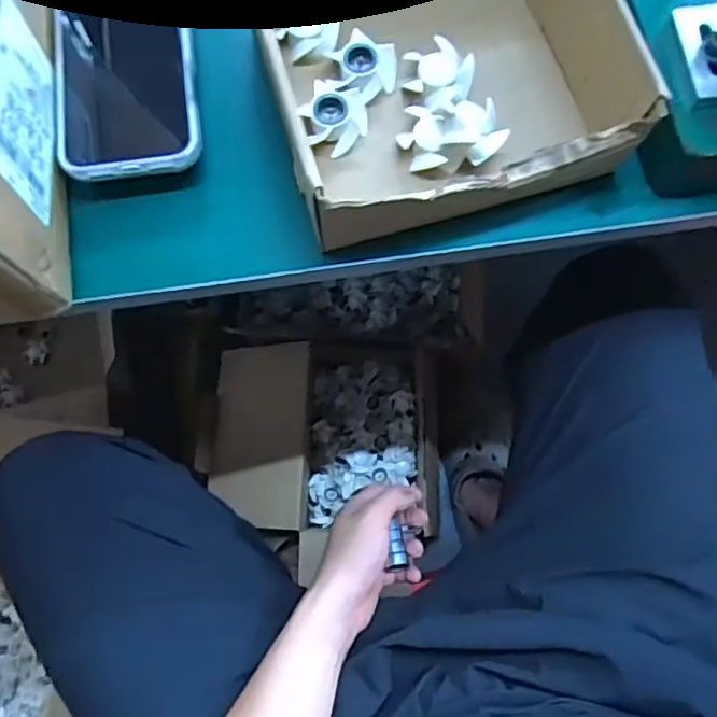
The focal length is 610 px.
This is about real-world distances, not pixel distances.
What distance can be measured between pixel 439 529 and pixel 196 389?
0.481 m

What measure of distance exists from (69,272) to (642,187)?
356 millimetres

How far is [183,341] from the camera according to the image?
107.0cm

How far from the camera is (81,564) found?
486 mm

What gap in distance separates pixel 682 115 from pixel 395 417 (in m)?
0.662

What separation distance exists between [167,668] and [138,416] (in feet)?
1.846

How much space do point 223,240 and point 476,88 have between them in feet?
0.651

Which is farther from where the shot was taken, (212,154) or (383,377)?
(383,377)

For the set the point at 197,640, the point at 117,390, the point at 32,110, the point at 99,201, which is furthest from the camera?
the point at 117,390

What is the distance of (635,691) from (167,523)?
37.3cm

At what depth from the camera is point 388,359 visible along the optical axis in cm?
99.4

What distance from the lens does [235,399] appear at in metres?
0.895

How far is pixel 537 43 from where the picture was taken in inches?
16.15

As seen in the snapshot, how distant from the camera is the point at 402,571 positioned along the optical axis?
54.3cm

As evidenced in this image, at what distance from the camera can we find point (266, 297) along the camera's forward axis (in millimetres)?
988

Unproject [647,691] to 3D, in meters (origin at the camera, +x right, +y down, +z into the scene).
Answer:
(0.188, 0.217, 0.398)

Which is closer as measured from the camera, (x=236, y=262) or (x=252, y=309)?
(x=236, y=262)

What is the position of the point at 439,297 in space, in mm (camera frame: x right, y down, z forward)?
(131, -98, 988)

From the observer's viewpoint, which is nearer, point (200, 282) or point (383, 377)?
point (200, 282)

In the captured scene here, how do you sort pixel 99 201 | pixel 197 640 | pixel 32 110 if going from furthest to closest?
pixel 197 640
pixel 99 201
pixel 32 110

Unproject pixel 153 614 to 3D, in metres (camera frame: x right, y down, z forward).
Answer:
(-0.161, 0.201, 0.481)

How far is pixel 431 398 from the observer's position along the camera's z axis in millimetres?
1021

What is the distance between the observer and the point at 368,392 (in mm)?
964
